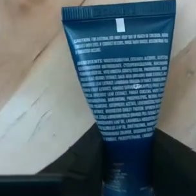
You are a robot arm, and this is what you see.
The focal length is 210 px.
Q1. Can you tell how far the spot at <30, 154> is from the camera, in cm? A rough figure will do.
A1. 12 cm

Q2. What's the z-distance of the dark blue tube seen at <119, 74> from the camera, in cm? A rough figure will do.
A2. 8 cm

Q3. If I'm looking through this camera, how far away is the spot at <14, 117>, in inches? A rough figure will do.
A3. 4 in

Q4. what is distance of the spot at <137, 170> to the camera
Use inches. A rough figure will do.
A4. 3 in

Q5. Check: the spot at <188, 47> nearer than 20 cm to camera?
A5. Yes

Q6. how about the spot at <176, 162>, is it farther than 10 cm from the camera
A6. No

